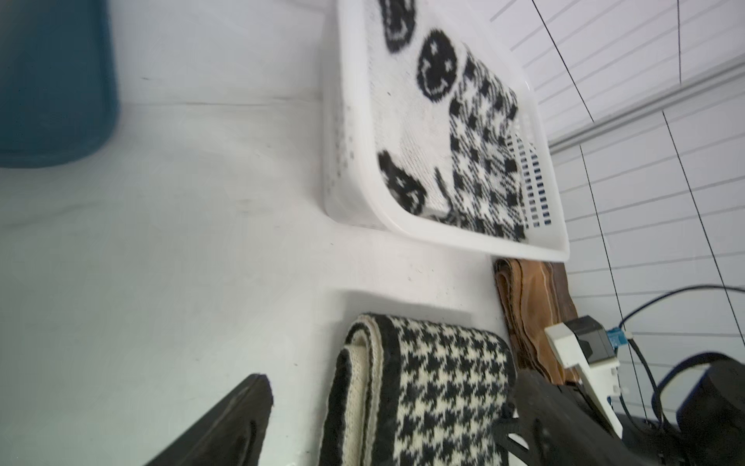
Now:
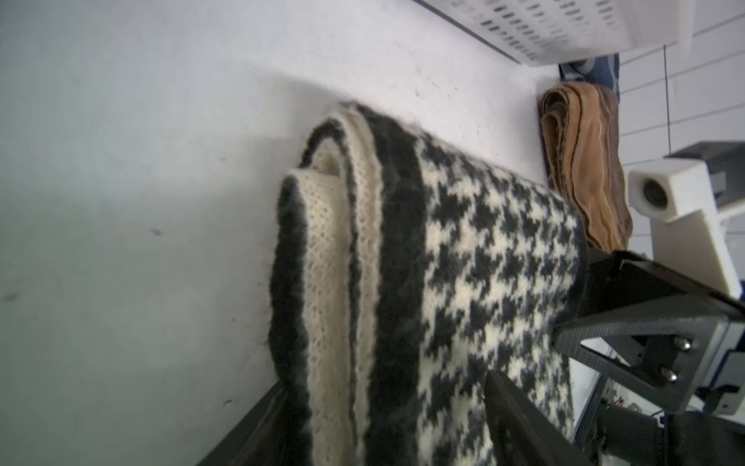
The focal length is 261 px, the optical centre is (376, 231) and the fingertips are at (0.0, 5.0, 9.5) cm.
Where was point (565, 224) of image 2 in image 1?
[495, 360]
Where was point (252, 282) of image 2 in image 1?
[320, 394]
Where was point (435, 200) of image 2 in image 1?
[406, 361]
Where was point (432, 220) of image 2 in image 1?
[403, 372]
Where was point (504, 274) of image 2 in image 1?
[445, 396]
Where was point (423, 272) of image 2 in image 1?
[398, 397]
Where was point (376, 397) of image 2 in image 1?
[374, 457]
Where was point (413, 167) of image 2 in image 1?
[396, 348]
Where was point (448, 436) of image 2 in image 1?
out of view
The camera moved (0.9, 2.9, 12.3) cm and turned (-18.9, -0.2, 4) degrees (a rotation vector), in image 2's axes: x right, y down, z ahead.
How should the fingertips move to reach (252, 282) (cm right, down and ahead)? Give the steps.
In image 1: (320, 394)
Lens distortion: small
With the camera's turn undone = (320, 394) rotated by (18.9, 0.2, -4) degrees = (335, 295)
Shift in x = 335 - 252 = 83 px
Pixels from centre = 335 - 376 = -41 px
Depth = (focal length · move right - pixels from centre · move ahead) / shift = (261 · 0.9 - (-41) · 12.3) / 83 = (234.9 - (-504.3)) / 83 = 739.2 / 83 = 8.9 cm
Right of the camera ≈ -4.3 cm
Down from the camera ≈ 1.6 cm
From the fingertips = (right, down, depth) - fingertips = (-4.3, 1.6, 8.9) - (0.0, 5.0, 9.5) = (-4.3, -3.4, -0.6) cm
Is that point where the fingertips would close? no
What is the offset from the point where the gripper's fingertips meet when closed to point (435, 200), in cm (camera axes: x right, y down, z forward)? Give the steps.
In image 1: (406, 361)
Lens distortion: small, but non-square pixels can throw off triangulation
Depth ≈ 8.2 cm
Right of the camera = (x - centre x) · depth / focal length = (435 - 376) · 8.2 / 261 = 1.9 cm
Down from the camera = (y - centre y) · depth / focal length = (200 - 231) · 8.2 / 261 = -1.0 cm
From the fingertips = (right, down, depth) - fingertips = (1.9, -1.0, 8.2) - (0.0, 5.0, 9.5) = (1.9, -6.0, -1.3) cm
Is that point where the fingertips would close? no
